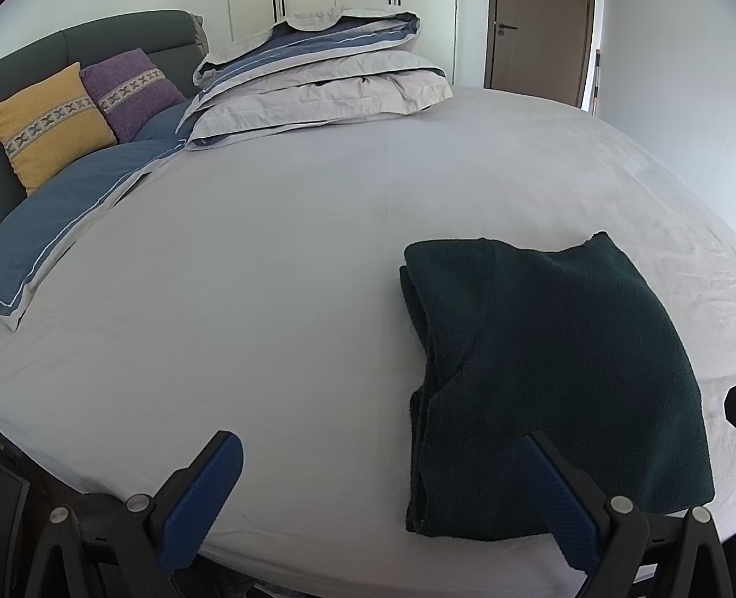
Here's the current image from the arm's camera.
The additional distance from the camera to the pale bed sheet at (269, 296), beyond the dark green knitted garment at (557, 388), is 10 cm.
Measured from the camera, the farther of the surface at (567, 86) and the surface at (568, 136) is the surface at (567, 86).
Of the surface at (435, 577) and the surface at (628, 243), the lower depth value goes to the surface at (435, 577).
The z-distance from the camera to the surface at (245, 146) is 69 cm.
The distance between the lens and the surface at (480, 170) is 51 cm.
